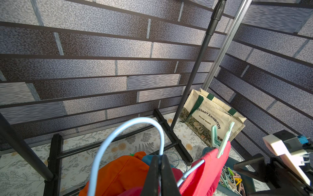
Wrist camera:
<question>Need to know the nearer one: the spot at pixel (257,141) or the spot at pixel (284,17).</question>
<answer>spot at pixel (284,17)</answer>
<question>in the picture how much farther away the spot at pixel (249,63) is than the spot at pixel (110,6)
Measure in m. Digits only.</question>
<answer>0.266</answer>
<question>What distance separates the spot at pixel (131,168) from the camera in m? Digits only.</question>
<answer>0.401</answer>
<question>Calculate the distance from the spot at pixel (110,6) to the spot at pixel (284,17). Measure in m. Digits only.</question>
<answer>0.771</answer>
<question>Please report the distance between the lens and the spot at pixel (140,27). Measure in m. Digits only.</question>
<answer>0.466</answer>
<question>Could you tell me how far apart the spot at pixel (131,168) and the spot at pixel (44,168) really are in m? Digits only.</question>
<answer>0.274</answer>
